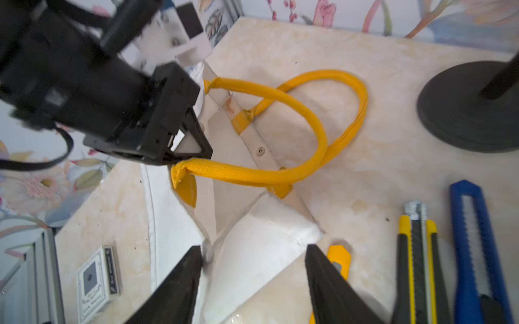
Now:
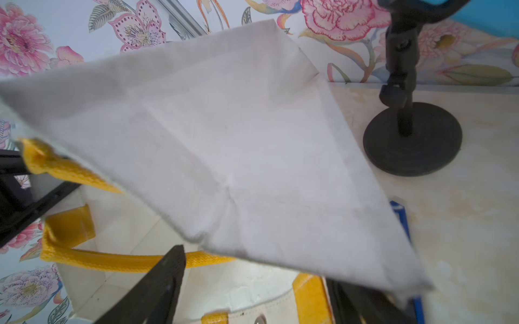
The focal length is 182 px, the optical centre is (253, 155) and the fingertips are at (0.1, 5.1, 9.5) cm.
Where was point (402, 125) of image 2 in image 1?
[497, 85]
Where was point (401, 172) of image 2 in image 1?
[474, 145]
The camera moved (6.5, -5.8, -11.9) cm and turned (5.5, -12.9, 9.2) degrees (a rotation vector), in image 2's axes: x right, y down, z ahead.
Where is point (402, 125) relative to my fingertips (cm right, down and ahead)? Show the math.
In image 1: (497, 85)
Lens distortion: small
Corrected for the turn = (497, 85) rotated by (-5.5, 12.9, -9.2) degrees = (620, 23)
Shift in x = 620 - 402 = 218 px
Pixels from centre = 620 - 253 = 367 px
Depth = (focal length * move right - pixels from centre * move ahead) / shift = (182 * 6.5 - 367 * (-11.9)) / 218 = (1183 - (-4367.3)) / 218 = 5550.3 / 218 = 25.5 cm
Right of the camera: about 21.0 cm
Down from the camera: about -3.9 cm
From the fingertips = (right, down, depth) - fingertips = (21.0, -3.9, 25.5) - (0.1, 5.1, 9.5) = (20.9, -9.0, 16.0) cm
Between the fingers? no
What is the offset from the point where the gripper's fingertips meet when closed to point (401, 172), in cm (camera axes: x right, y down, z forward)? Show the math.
In image 1: (474, 145)
Lens distortion: small
Corrected for the turn = (474, 145) rotated by (-5.5, 12.9, -9.2) degrees = (606, 109)
Shift in x = 606 - 401 = 205 px
Pixels from centre = 606 - 253 = 353 px
Depth = (focal length * move right - pixels from centre * move ahead) / shift = (182 * 6.5 - 353 * (-11.9)) / 205 = (1183 - (-4200.7)) / 205 = 5383.7 / 205 = 26.3 cm
Right of the camera: about 21.5 cm
Down from the camera: about 2.3 cm
From the fingertips = (right, down, depth) - fingertips = (21.5, 2.3, 26.3) - (0.1, 5.1, 9.5) = (21.4, -2.8, 16.8) cm
Between the fingers? no
